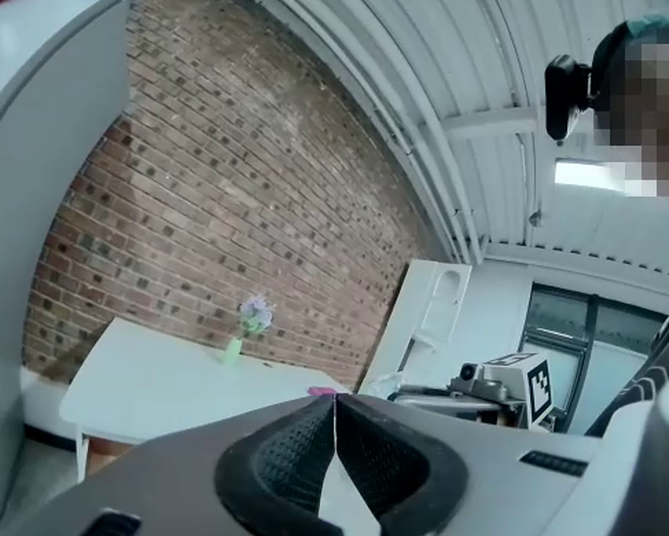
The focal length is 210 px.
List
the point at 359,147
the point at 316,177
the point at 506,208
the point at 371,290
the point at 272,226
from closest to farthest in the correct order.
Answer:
the point at 272,226, the point at 316,177, the point at 359,147, the point at 371,290, the point at 506,208

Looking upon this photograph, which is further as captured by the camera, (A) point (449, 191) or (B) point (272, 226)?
(A) point (449, 191)

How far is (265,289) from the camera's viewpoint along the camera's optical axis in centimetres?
113.3

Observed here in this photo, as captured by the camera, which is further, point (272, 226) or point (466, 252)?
point (466, 252)

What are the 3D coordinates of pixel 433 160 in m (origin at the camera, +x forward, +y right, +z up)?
(1.651, 0.854, 0.963)

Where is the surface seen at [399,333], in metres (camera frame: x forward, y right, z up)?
(1.771, 0.589, -0.585)

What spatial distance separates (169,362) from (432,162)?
221.2cm

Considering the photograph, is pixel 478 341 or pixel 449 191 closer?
pixel 449 191

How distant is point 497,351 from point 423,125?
267.9cm

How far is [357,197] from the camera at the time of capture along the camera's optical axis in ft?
5.083

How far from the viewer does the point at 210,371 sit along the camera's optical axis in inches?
27.57

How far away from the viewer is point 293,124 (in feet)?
3.703

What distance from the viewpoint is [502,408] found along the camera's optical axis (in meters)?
0.140

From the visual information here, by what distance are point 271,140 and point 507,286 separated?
323.5 cm

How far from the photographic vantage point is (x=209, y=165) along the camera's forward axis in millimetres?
869

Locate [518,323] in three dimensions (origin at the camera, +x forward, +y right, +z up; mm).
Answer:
(2141, 2436, -665)

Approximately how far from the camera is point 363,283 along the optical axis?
1695 mm

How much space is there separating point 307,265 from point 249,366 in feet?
2.231

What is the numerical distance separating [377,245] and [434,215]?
3.605ft

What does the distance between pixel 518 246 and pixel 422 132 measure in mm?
2347

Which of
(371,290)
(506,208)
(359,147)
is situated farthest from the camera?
(506,208)

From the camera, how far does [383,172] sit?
5.674 feet

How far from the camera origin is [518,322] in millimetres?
2147
